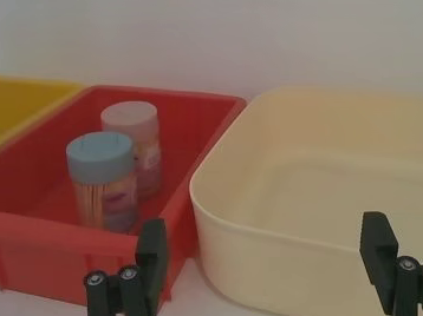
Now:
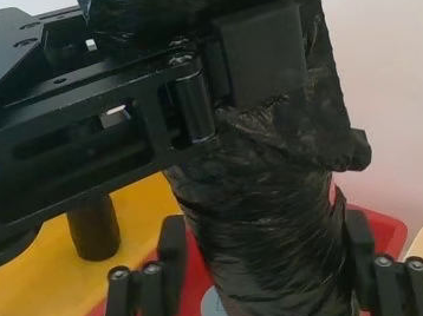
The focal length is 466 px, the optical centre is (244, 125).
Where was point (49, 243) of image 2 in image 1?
out of view
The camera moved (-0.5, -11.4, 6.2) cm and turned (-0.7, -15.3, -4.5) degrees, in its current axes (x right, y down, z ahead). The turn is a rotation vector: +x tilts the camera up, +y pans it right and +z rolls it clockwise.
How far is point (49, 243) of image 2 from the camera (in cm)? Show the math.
In image 1: out of view, so can't triangulate
Estimated depth ≈ 49.5 cm
